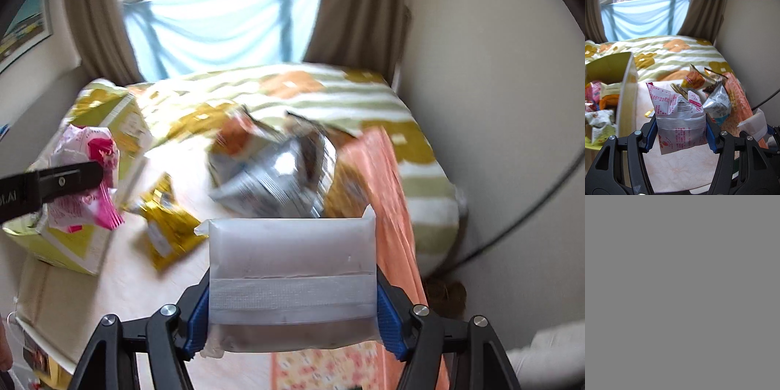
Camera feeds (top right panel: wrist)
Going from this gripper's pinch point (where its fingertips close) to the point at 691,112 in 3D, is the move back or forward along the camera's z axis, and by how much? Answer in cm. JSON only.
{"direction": "back", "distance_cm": 3.4}

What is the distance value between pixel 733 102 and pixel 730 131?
0.123 m

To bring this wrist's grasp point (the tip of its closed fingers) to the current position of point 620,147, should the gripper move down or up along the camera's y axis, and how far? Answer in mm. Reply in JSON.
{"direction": "down", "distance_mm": 18}

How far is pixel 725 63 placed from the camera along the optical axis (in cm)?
80.8

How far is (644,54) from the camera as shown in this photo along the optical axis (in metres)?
0.756

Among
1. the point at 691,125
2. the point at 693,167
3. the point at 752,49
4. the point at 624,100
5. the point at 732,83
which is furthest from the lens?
the point at 752,49

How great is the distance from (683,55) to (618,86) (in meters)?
0.691

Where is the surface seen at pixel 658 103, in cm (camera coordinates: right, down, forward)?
(-2.7, 0.6, 10.1)

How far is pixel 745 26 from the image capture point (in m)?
0.570

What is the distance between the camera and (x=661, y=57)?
75.4cm

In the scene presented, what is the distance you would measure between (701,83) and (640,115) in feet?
0.773

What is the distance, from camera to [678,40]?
3.096 ft

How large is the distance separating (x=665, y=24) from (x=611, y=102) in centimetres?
140.6

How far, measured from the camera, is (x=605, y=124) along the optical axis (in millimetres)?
166

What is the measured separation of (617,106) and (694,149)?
28.8 cm

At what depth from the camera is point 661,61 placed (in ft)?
2.370

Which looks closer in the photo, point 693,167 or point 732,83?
point 693,167

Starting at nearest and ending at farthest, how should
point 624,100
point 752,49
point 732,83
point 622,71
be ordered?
point 624,100 → point 622,71 → point 732,83 → point 752,49

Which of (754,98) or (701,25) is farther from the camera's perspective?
(701,25)

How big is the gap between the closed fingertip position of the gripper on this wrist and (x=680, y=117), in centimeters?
3.6

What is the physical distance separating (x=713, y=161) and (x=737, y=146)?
242 millimetres

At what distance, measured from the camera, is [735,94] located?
352 millimetres

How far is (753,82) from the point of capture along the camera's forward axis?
65.7 centimetres

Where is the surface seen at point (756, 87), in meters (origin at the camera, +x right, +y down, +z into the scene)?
(0.675, -0.083, 0.631)

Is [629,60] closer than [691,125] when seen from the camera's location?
No

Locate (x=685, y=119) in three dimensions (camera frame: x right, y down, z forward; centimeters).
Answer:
(0.3, 2.3, 9.6)

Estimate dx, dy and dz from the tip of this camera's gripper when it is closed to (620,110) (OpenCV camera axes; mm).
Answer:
(-128, 2, 29)
